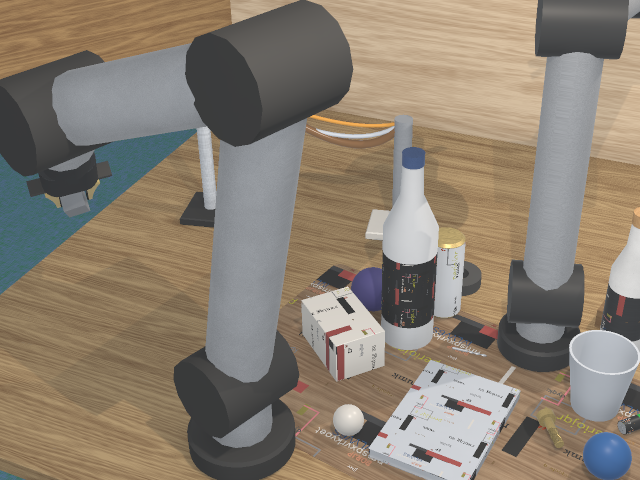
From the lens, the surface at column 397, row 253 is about 4 feet away.
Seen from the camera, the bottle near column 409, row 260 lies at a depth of 4 feet.
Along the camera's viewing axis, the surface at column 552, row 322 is 4 feet out.
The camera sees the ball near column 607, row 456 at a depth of 4 feet.
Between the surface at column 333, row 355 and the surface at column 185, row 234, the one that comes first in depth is the surface at column 333, row 355.
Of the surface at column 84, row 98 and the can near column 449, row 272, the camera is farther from the can near column 449, row 272.
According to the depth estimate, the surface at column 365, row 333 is 4 feet from the camera.
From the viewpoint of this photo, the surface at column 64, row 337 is 5 feet away.
